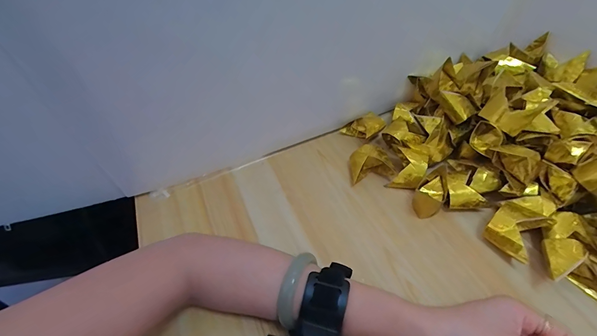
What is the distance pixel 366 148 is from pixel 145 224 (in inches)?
11.60

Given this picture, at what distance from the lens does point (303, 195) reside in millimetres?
398

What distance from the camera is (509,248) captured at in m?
0.316

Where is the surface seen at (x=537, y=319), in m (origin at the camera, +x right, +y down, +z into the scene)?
(0.181, 0.115, 0.234)

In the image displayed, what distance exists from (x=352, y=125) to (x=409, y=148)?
0.097 metres

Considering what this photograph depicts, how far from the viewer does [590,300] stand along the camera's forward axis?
294mm

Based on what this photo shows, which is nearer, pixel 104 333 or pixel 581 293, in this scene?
pixel 104 333

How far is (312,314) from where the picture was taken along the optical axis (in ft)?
0.824

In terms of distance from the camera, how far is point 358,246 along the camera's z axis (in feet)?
1.147

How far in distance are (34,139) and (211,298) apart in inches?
8.86

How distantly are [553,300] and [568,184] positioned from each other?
12.4cm

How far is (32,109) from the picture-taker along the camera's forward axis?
0.240m

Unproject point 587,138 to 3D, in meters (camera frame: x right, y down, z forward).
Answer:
(0.318, -0.033, 0.341)

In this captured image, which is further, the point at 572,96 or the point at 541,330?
the point at 572,96

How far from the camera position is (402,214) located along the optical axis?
373 millimetres

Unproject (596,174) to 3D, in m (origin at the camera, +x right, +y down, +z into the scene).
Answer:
(0.296, 0.006, 0.308)

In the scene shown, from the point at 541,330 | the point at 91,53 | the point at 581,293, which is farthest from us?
the point at 581,293

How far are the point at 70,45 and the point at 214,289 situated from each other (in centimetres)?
19.6

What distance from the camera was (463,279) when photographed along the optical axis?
1.050ft

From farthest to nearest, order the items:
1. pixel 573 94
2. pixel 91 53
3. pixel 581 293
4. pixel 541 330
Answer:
pixel 573 94 → pixel 581 293 → pixel 541 330 → pixel 91 53

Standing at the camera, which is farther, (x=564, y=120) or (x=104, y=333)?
(x=564, y=120)

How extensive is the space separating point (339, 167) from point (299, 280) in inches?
7.85

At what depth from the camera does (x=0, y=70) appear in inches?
6.37
